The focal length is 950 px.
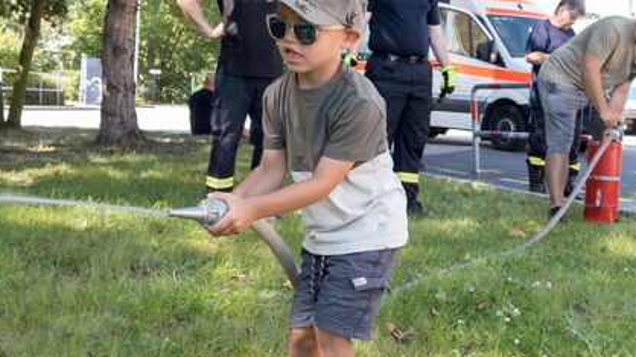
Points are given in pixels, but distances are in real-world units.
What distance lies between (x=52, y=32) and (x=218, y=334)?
51.6 meters

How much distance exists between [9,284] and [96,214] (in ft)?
5.74

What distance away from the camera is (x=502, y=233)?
643 centimetres

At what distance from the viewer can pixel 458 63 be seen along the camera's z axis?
52.1ft

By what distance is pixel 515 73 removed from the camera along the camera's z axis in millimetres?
15409

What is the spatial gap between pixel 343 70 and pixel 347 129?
0.79ft

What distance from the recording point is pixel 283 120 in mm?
2881

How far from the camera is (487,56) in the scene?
15.6 m

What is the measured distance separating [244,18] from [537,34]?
4.18 m

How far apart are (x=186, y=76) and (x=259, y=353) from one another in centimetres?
4815

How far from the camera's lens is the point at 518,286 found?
462 centimetres

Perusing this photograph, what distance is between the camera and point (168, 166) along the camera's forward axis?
954cm

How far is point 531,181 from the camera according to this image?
366 inches

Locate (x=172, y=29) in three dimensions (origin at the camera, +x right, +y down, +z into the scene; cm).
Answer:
(-772, -792, 5015)

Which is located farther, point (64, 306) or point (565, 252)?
point (565, 252)

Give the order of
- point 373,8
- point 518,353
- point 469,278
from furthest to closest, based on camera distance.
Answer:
point 373,8 > point 469,278 > point 518,353

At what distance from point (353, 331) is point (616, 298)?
230cm

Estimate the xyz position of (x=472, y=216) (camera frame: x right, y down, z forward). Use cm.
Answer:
(114, 28, 713)

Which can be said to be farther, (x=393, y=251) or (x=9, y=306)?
(x=9, y=306)

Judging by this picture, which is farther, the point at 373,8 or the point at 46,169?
the point at 46,169

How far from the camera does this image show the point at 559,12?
31.2 ft

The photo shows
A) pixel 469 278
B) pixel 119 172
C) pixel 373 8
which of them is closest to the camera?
pixel 469 278

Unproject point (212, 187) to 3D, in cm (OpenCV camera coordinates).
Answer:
(-69, 6, 621)
